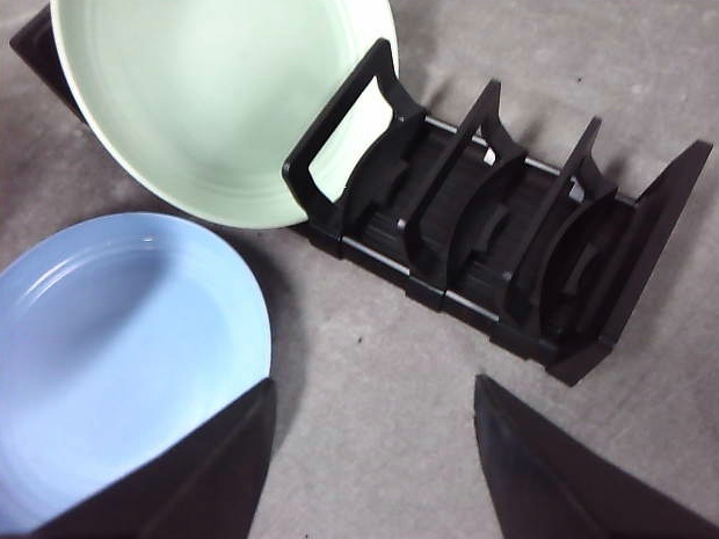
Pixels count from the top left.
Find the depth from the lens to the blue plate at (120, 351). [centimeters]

32.2 centimeters

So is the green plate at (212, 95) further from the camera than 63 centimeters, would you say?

no

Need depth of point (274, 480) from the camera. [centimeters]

29.0 centimeters

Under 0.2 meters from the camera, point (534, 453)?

yes

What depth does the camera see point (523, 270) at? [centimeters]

29.4 centimeters

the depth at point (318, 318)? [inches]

12.7 inches

